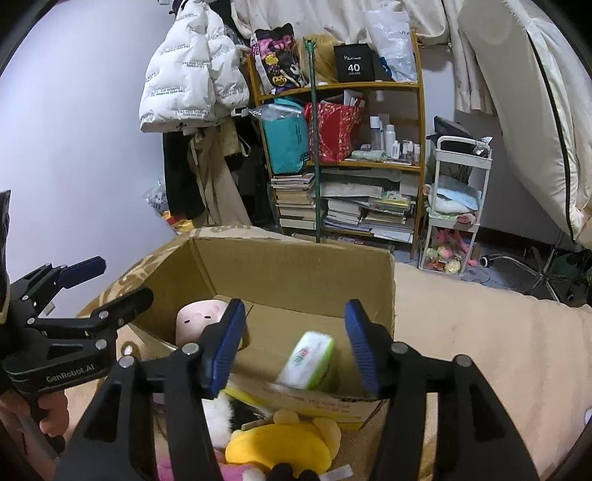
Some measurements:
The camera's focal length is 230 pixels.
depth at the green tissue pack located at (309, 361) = 5.8in.
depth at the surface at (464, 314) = 9.5in.
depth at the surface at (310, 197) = 39.6in.
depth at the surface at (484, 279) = 29.1in.
